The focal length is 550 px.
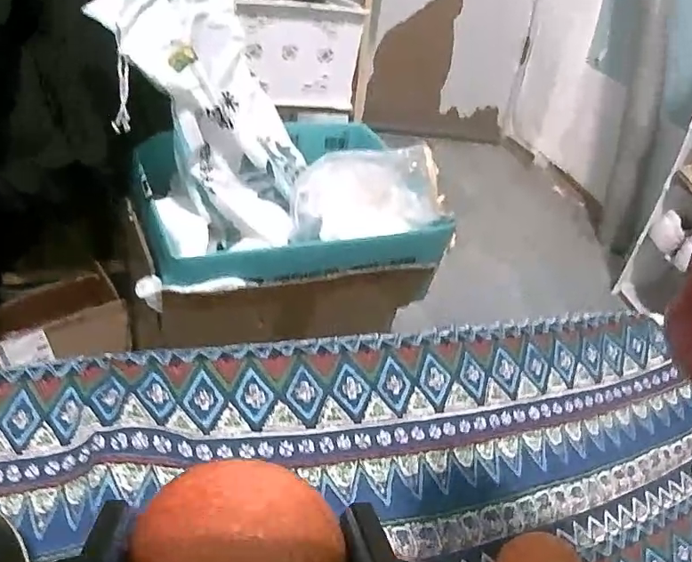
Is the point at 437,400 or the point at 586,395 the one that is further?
the point at 586,395

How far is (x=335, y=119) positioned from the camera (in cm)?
84.6

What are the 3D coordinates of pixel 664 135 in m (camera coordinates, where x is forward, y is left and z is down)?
(1.351, -0.936, -0.449)

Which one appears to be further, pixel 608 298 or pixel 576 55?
pixel 576 55

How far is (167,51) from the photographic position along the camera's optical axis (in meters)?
0.486

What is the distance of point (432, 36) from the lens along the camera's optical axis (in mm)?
1673

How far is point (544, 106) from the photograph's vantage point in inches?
71.85

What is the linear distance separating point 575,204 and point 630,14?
2.265ft

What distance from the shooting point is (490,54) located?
1775 mm

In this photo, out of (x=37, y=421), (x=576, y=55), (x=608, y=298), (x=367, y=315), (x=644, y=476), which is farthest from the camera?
(x=576, y=55)

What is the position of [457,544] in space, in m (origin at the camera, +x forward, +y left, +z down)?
(0.333, -0.082, 0.172)

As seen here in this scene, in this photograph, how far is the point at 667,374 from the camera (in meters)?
0.494

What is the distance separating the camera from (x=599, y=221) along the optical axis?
1609mm

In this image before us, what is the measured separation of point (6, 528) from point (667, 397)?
0.568 metres

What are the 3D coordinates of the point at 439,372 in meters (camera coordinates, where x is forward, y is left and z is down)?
(0.427, -0.076, 0.070)

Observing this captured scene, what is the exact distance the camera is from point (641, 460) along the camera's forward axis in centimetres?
42.3

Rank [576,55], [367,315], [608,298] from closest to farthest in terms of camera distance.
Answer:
[367,315]
[608,298]
[576,55]

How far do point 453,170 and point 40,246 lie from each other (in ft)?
4.181

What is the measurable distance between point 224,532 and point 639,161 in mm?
1655

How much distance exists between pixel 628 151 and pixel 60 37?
1.482 m

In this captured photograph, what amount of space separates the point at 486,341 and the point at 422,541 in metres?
0.190

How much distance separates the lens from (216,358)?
37.8 cm

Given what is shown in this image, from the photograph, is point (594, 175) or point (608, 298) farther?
point (594, 175)
